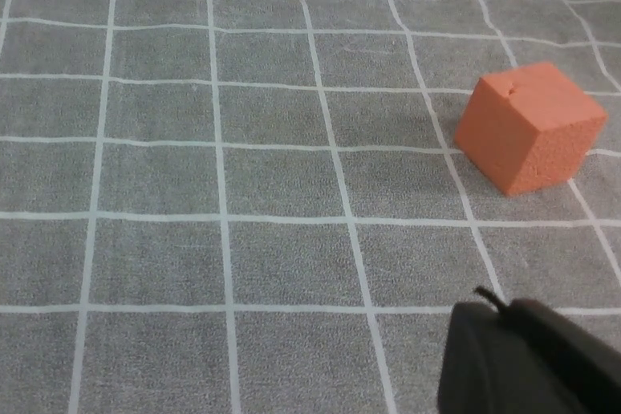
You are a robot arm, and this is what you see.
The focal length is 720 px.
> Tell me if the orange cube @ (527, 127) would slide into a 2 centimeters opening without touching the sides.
no
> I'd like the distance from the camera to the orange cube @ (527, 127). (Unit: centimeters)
27.3 centimeters
